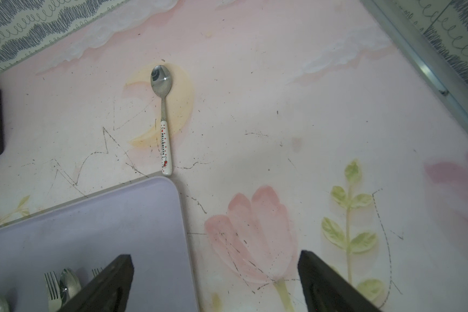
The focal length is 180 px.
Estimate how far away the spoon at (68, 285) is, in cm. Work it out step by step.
Physical size ≈ 2.9 cm
Endpoints: (59, 287), (80, 283)
Apparent size = sqrt((80 - 59)^2 + (287 - 283)^2) = 21 px
Distance = focal length * physical size / apparent size = 180 * 2.9 / 21 = 24.9 cm
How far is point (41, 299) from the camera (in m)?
0.26
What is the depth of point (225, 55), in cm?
29.7
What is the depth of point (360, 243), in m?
0.19
